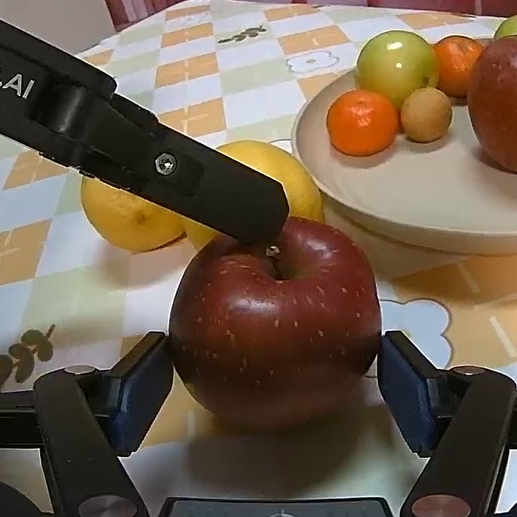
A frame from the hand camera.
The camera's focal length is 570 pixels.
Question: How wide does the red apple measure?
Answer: My estimate is 0.052 m.

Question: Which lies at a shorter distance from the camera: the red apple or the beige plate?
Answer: the red apple

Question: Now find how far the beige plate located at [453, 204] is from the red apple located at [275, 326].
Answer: About 0.146 m.

